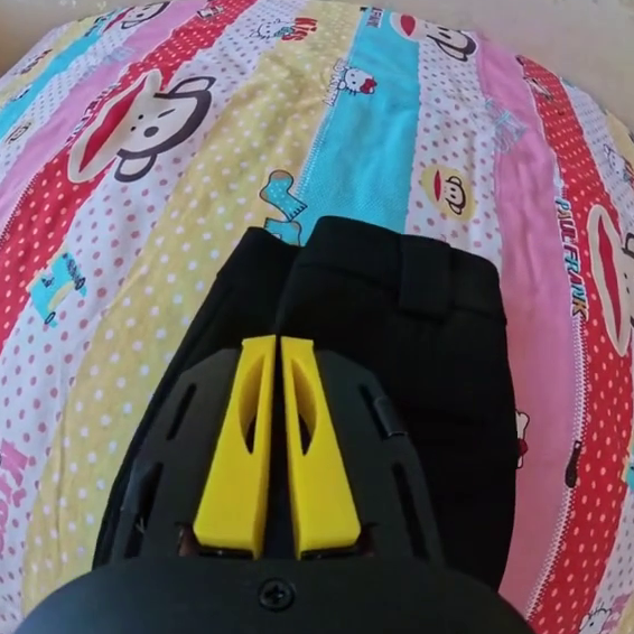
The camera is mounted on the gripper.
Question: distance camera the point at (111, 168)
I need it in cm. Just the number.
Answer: 22.9

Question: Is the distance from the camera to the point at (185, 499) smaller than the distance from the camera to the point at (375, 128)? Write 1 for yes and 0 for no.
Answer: 1

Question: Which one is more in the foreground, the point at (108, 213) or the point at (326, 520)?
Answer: point at (326, 520)

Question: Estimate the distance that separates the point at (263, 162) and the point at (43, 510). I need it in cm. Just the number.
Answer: 30.5

